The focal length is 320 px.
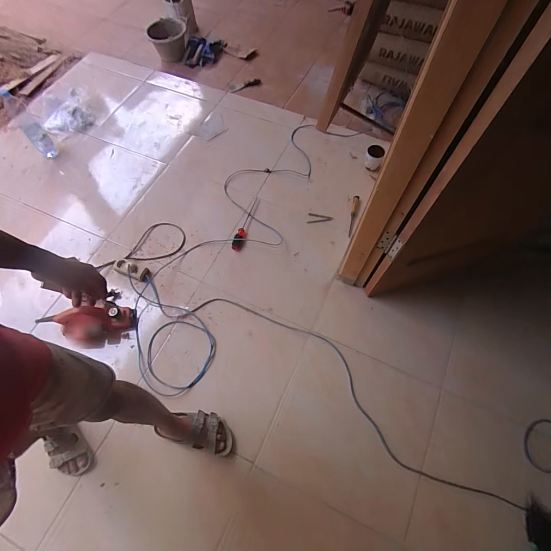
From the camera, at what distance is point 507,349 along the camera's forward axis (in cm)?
111.8

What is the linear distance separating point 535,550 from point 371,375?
1.791 ft

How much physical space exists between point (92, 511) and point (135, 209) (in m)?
1.127

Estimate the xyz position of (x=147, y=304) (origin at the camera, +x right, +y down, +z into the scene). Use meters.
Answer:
(-0.496, 0.111, 1.240)

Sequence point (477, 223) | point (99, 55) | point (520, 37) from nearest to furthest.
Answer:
point (520, 37), point (477, 223), point (99, 55)

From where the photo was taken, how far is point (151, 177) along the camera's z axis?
1.511 metres

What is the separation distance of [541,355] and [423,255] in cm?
55.2

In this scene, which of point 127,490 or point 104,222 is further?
point 104,222

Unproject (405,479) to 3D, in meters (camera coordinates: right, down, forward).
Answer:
(0.397, 0.621, 0.976)

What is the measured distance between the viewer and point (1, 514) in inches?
22.76

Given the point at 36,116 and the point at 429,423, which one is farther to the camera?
the point at 36,116

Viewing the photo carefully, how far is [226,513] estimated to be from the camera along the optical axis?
0.973 m

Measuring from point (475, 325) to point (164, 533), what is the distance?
120.9 centimetres

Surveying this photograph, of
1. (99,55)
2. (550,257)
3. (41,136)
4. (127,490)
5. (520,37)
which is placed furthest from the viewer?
(99,55)

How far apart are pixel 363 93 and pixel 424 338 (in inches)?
52.14

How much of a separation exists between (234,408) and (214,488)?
0.238 meters

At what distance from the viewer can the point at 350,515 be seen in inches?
36.81

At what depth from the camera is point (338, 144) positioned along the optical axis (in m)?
1.576

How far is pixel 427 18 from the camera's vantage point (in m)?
1.364

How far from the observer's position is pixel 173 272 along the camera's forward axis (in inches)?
51.19

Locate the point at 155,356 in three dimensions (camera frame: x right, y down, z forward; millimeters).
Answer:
(-440, 296, 1175)

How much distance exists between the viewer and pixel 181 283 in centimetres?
128.4

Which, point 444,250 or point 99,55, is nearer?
point 444,250
